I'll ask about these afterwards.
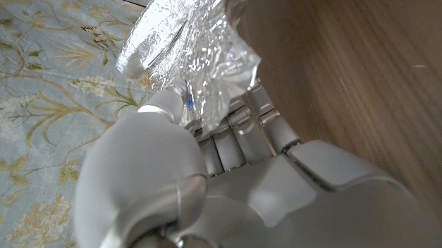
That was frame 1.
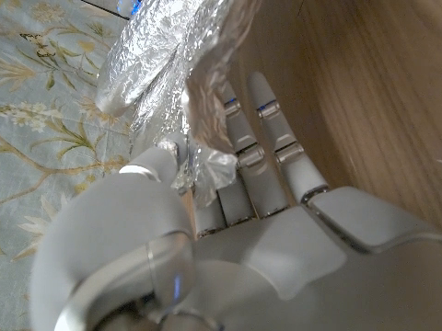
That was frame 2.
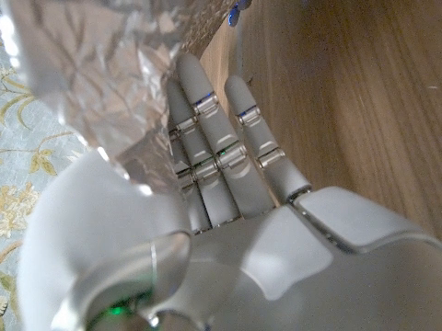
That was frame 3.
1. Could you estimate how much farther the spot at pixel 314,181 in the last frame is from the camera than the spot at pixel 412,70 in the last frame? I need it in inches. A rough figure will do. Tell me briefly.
My estimate is 2 inches.
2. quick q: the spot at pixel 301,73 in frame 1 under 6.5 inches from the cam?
Nope.
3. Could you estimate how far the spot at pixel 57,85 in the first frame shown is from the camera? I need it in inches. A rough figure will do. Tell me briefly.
Roughly 16 inches.
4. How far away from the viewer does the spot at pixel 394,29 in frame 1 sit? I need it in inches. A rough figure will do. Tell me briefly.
Around 6 inches.
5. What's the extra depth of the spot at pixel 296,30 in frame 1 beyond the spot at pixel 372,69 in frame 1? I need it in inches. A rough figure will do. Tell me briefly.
It's 3 inches farther away.
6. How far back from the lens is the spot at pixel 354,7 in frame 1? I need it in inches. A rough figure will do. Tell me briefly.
7 inches.
